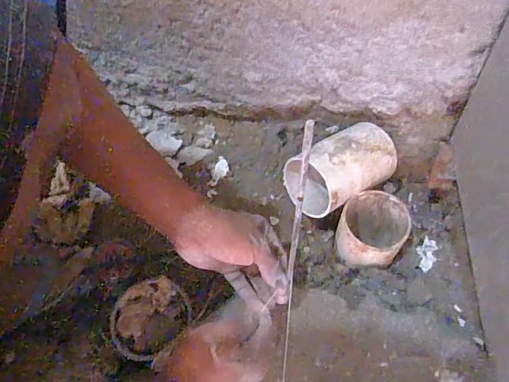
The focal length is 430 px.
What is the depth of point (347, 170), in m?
0.568
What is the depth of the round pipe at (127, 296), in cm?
52.8
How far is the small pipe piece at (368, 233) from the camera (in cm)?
59.2
